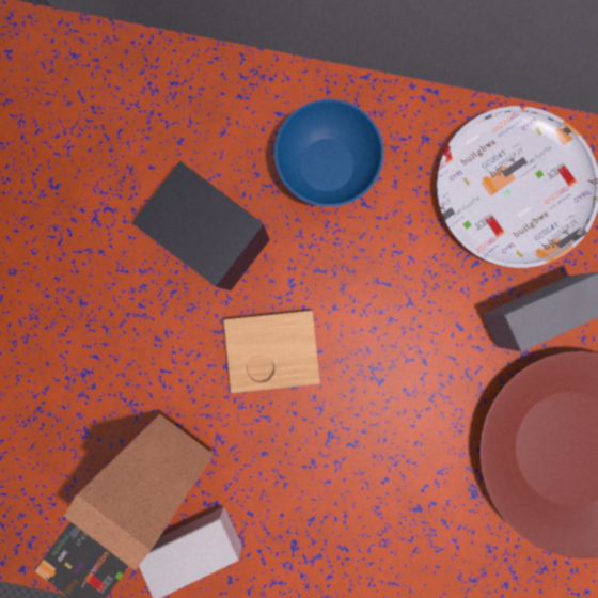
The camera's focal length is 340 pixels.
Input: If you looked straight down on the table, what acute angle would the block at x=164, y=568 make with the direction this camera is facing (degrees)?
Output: ~64°
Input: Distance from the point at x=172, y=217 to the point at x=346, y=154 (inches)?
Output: ~8.2in
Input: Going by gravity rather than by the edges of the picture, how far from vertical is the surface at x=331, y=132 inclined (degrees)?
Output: ~55°
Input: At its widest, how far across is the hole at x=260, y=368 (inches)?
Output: ~1.2in
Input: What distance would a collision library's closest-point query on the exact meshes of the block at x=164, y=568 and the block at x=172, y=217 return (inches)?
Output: ~9.6in
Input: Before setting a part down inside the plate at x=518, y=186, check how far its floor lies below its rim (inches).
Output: ~0.4in
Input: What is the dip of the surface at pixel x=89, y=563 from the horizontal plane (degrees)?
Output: ~0°
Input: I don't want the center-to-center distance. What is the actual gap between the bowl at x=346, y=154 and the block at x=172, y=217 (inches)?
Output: ~2.0in
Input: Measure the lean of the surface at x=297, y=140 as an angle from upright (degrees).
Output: ~46°
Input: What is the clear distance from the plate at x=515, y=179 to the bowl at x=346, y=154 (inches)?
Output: ~2.8in
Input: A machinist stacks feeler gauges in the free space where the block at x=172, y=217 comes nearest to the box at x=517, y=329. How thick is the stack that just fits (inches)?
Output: ~10.2in
